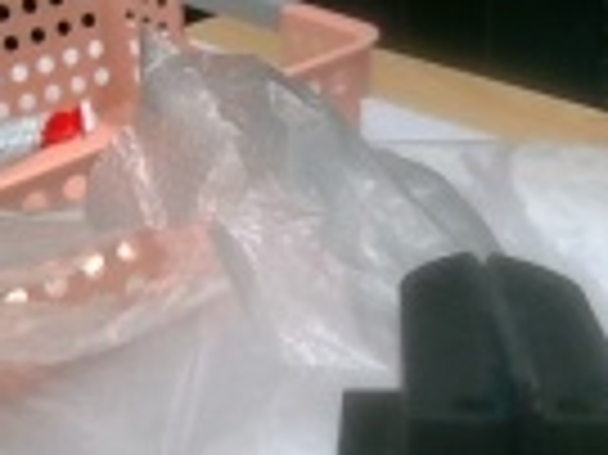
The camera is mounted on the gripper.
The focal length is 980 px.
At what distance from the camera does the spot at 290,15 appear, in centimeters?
Maybe 44.4 cm.
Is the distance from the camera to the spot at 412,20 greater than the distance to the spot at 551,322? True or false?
true
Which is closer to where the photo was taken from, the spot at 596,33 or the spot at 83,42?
Pretty sure it's the spot at 83,42.
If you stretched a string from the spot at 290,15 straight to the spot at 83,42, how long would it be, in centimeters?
Roughly 16.7 cm in a straight line.
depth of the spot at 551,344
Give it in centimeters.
It's about 8.8 cm away.
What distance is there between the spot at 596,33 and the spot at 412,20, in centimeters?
Looks like 33.6 cm.
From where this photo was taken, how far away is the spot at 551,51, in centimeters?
Close to 177.4 cm.
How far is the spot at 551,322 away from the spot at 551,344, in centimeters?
Approximately 0.6 cm.
